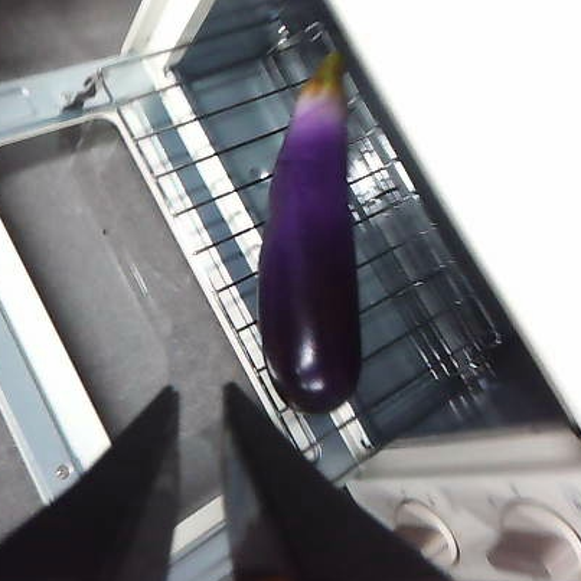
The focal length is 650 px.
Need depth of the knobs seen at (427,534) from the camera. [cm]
32.6
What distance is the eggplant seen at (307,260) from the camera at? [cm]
31.3
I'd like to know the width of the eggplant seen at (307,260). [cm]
4.5
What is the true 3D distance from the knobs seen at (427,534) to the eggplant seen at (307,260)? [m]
0.151
